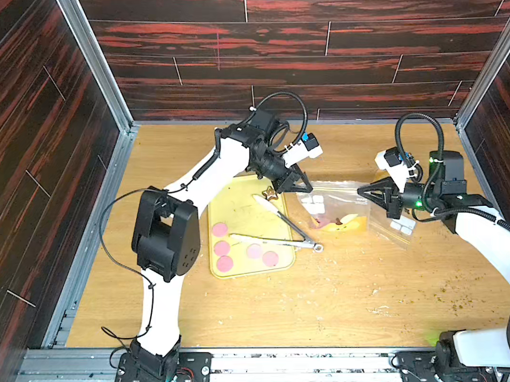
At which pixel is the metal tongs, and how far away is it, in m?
(304, 242), 0.912 m
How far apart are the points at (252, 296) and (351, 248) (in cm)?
28.4
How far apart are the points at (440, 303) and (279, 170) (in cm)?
51.2
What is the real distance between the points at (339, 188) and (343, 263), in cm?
21.4
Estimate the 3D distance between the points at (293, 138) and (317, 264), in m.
0.353
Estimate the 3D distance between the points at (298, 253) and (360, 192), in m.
0.241
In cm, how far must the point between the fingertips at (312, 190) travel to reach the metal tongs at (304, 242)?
15.5
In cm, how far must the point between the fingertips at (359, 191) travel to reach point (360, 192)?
0.7
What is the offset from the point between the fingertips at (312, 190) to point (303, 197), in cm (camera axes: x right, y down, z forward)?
-2.2, 1.7, 0.3
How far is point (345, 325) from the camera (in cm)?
81.6
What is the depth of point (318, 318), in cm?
82.8
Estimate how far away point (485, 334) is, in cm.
57.3
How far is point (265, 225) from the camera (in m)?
0.979
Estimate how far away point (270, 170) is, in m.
0.772
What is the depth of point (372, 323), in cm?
81.8
